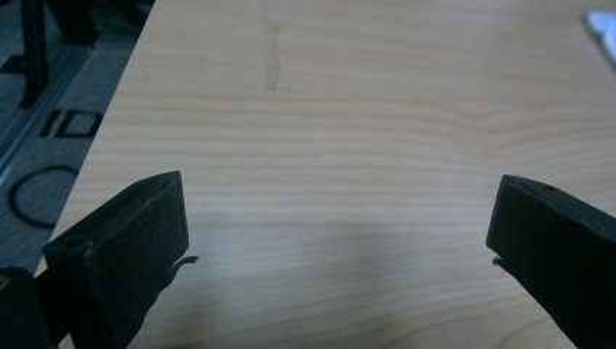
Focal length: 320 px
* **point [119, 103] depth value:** 215 mm
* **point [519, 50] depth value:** 321 mm
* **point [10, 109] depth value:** 1063 mm
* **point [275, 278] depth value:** 169 mm
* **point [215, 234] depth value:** 177 mm
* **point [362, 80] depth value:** 264 mm
